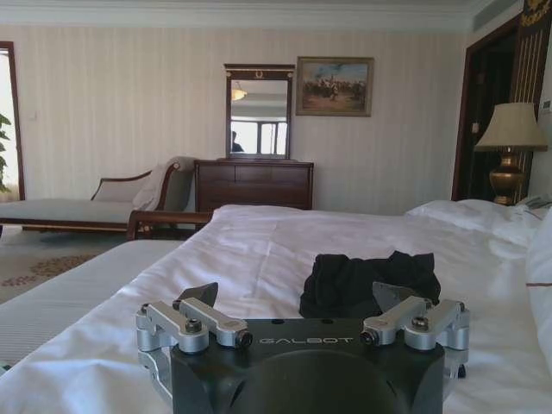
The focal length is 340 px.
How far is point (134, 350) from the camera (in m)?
0.445
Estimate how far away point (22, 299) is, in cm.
100.1
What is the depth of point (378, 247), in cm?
101.8
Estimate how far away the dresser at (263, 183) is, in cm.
326.2
